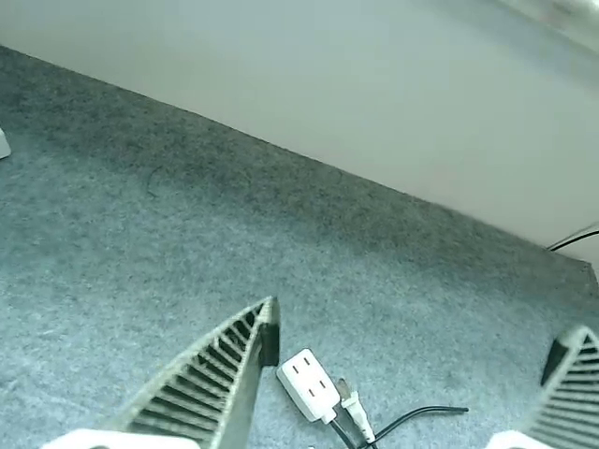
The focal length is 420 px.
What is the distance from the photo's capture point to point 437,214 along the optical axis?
0.52 m

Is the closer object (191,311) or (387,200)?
(191,311)

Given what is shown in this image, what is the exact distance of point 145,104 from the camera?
439 mm

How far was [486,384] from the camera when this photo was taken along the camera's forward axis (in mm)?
429

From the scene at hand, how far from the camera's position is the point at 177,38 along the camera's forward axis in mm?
396

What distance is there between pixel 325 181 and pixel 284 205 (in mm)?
65

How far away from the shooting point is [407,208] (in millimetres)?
509

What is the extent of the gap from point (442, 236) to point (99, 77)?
0.41 metres

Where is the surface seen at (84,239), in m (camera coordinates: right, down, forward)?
(-0.186, 0.012, 0.349)

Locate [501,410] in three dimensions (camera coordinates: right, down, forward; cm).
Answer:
(18.9, 18.4, 42.1)

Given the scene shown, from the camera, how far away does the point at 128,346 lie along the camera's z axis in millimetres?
322

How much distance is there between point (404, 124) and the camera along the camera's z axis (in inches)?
17.38

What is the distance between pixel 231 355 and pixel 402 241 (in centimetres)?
39.2

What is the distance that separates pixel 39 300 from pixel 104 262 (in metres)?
0.05

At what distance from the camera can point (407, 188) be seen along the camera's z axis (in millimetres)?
512

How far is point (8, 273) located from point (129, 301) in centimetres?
8.7

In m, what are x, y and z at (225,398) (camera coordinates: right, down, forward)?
(-0.019, 0.039, 0.096)

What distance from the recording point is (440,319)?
1.463 ft

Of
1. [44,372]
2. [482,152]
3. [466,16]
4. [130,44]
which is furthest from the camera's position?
[482,152]

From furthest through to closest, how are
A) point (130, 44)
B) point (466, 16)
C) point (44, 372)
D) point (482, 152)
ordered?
point (482, 152)
point (130, 44)
point (466, 16)
point (44, 372)

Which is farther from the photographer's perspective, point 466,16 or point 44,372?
point 466,16

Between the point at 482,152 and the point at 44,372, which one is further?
the point at 482,152

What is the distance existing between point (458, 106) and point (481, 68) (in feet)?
0.14
